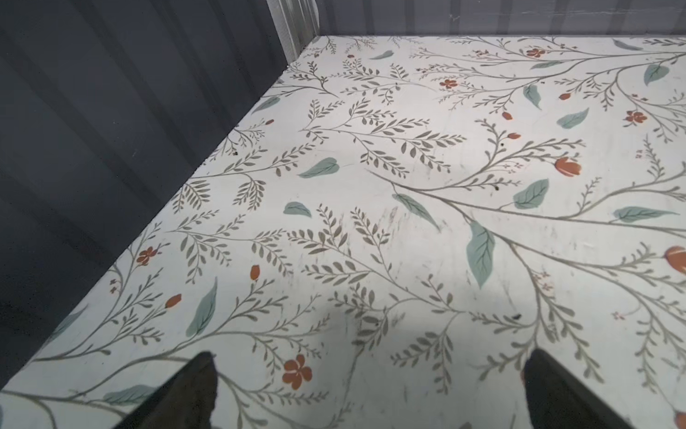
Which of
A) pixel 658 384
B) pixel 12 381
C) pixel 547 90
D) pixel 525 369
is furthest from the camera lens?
pixel 547 90

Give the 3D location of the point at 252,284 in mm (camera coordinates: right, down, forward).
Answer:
(-53, 39, 198)

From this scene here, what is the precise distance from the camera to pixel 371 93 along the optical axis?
292mm

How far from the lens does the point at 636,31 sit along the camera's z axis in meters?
0.293

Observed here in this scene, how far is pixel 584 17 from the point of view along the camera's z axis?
30.3cm

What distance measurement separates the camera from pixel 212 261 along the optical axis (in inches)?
8.45

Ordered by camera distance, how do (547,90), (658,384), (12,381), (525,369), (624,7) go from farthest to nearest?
1. (624,7)
2. (547,90)
3. (12,381)
4. (658,384)
5. (525,369)

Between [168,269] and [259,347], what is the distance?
0.294 feet

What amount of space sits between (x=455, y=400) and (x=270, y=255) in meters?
0.129

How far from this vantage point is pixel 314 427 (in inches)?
5.78

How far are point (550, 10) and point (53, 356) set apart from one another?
0.500 m

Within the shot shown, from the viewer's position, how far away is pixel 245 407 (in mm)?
159

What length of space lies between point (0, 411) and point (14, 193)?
121 millimetres

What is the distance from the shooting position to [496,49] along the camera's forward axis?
0.960ft

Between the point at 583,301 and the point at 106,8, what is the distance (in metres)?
0.366

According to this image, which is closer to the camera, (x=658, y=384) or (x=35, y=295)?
(x=658, y=384)

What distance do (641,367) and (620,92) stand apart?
0.202m

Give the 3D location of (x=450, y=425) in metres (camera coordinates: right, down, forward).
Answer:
(0.046, 0.083, 0.135)

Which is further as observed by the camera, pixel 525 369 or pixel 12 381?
pixel 12 381

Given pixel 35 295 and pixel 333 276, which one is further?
pixel 35 295

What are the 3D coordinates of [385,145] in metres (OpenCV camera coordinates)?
(0.035, -0.052, 0.245)

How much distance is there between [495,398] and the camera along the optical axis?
0.136 metres

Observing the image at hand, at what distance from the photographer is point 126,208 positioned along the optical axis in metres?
0.290
